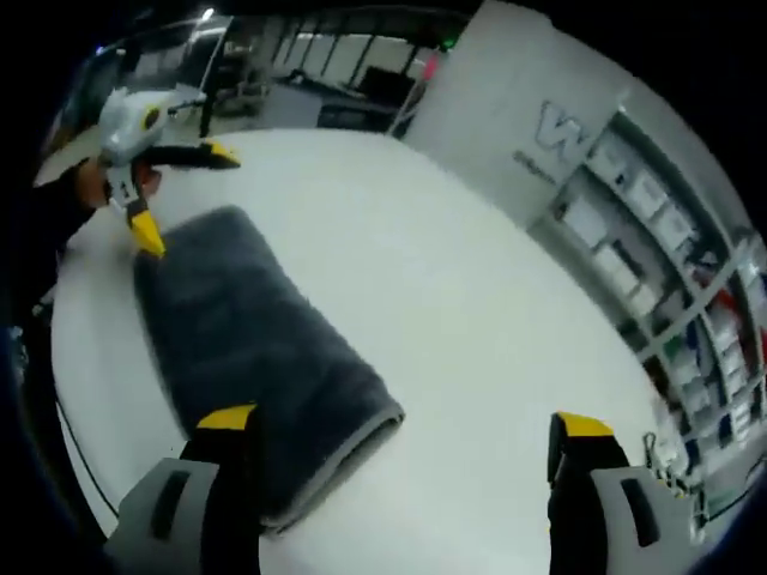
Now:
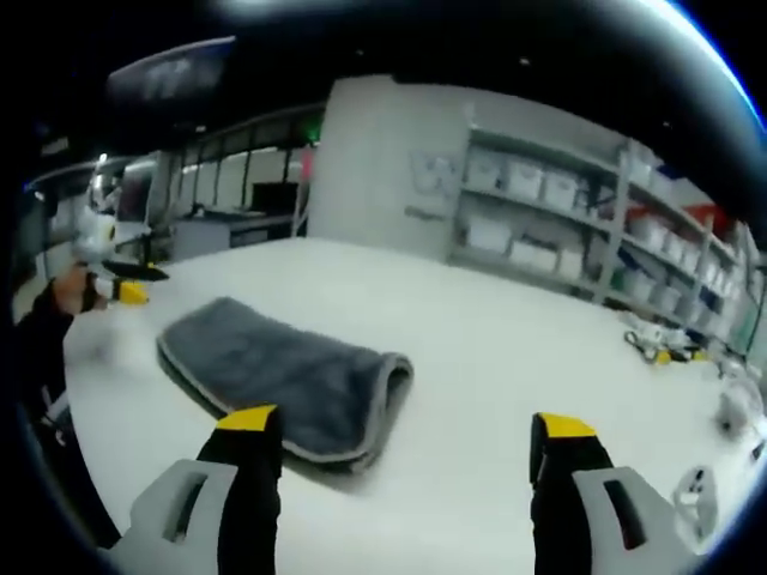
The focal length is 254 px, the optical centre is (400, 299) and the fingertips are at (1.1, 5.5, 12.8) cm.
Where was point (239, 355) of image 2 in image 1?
[200, 308]
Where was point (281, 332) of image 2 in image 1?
[265, 291]
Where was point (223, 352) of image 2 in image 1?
[189, 300]
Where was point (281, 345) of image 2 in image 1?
[253, 314]
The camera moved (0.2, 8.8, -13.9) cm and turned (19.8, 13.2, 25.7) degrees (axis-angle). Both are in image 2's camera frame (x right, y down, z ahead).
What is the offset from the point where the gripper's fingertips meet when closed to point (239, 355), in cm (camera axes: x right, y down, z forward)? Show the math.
Match in image 1: (200, 308)
Lens distortion: too large to triangulate
Estimated depth ≈ 25.7 cm
Right of the camera ≈ -19.5 cm
Down from the camera ≈ 6.7 cm
Offset = (right, down, depth) - fingertips = (-19.5, 6.7, 25.7) - (1.1, 5.5, 12.8) = (-20.6, 1.2, 12.9) cm
Between the fingers? no
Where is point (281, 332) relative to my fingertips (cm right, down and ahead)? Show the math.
Match in image 1: (265, 291)
Lens distortion: small
Corrected for the turn = (265, 291) rotated by (-19.8, -13.2, -25.7) degrees = (195, 481)
Disparity in y = 481 - 332 = 149 px
Pixels from centre = 481 - 299 = 182 px
Depth = (focal length * move down - pixels from centre * move ahead) / disparity = (254 * 8.8 - 182 * (-13.9)) / 149 = (2235.2 - (-2529.8)) / 149 = 4765 / 149 = 32.0 cm
Right of the camera ≈ -16.4 cm
Down from the camera ≈ 4.5 cm
Offset = (right, down, depth) - fingertips = (-16.4, 4.5, 32.0) - (1.1, 5.5, 12.8) = (-17.5, -1.0, 19.2) cm
Between the fingers? no
